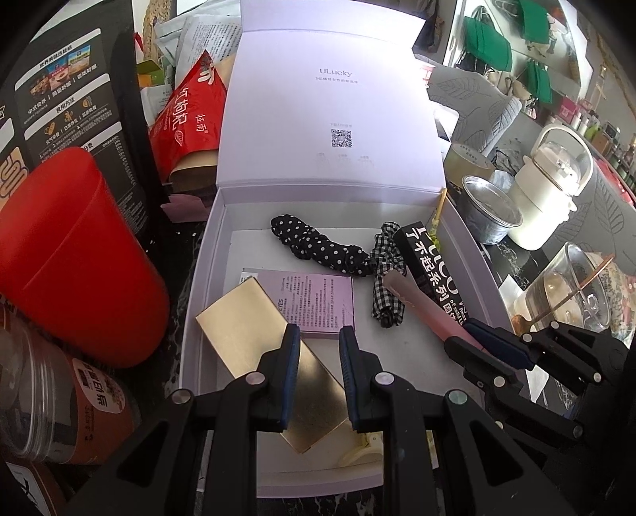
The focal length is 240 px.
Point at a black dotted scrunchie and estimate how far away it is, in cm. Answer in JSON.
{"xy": [305, 242], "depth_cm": 20.7}
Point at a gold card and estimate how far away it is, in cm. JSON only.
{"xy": [243, 325], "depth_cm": 12.9}
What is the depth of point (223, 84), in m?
0.188
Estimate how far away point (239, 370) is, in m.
0.118
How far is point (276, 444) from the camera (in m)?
0.133
